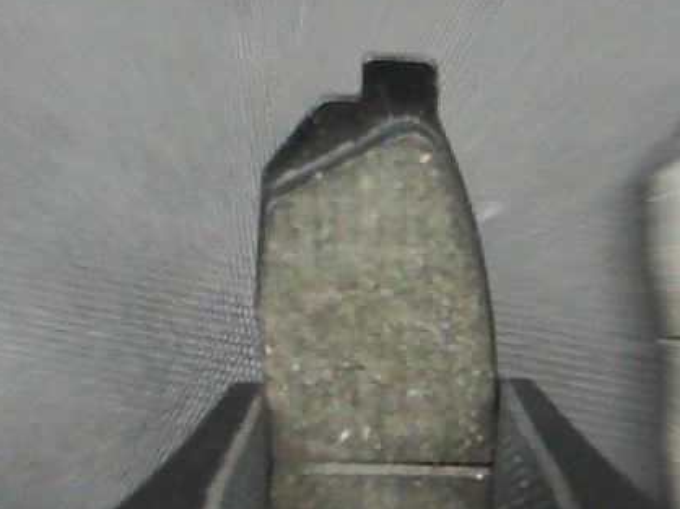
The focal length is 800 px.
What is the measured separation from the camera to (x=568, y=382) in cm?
19.1

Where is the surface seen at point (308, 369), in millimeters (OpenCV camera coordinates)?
(-5, 17, 116)

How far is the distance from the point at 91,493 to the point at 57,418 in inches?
0.81

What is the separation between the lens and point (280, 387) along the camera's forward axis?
0.116m

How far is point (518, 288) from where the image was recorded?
19.4 cm

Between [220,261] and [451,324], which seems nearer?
[451,324]

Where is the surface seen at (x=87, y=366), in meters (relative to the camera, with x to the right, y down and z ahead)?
(-0.064, 0.028, 0.208)

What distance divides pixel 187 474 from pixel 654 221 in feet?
0.455

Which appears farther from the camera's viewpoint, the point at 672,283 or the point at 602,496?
the point at 672,283

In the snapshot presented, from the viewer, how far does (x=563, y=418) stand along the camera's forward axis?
0.107 metres

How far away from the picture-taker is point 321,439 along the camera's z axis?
117 millimetres

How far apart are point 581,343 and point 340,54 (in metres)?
0.094

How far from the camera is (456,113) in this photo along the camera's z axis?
199 millimetres

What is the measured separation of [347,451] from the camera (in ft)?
0.383

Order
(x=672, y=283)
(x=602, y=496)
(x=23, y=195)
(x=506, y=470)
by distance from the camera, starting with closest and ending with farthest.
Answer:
(x=602, y=496) → (x=506, y=470) → (x=672, y=283) → (x=23, y=195)

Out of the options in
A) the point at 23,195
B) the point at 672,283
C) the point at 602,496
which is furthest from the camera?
the point at 23,195

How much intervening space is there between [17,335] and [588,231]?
0.146 m

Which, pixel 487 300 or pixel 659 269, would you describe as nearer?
pixel 487 300

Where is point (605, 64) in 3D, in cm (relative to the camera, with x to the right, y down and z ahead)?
(6.5, -4.7, 19.5)

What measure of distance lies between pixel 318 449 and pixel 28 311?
0.401ft

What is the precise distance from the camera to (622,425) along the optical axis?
189 mm

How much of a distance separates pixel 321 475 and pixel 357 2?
13.0cm

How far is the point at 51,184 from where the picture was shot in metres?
0.212
